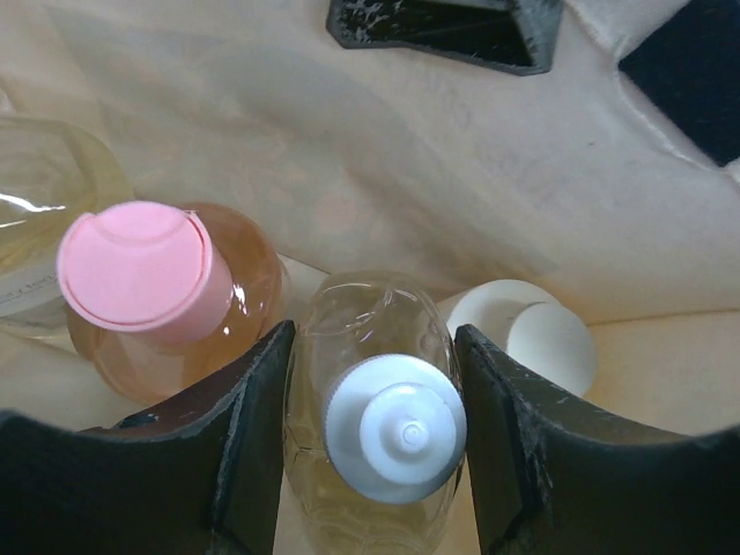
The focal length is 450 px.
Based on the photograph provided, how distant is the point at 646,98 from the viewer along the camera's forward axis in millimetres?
124

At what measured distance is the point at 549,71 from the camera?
13.2 centimetres

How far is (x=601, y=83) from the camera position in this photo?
127mm

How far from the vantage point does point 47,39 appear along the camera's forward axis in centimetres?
17.8

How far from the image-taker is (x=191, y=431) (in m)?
0.07

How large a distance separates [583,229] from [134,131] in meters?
0.22

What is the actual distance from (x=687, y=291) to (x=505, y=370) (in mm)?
111

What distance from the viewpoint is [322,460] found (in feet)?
0.39

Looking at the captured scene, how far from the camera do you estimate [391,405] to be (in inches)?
3.78

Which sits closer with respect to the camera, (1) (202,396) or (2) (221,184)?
(1) (202,396)

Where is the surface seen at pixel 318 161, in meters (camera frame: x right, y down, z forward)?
(-0.029, -0.059, 0.227)

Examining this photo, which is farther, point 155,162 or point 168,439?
point 155,162

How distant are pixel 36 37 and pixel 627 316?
0.27 meters

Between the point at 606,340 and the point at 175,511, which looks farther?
the point at 606,340

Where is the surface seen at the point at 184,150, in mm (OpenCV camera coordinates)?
(-101, -67, 237)

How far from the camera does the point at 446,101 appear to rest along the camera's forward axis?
0.16 meters

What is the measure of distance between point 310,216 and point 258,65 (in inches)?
4.03

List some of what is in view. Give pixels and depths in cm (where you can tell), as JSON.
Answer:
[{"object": "cream container", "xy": [526, 338], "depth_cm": 16.8}, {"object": "white cap", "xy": [393, 427], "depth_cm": 9.6}, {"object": "pink-capped amber bottle", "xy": [140, 276]}]
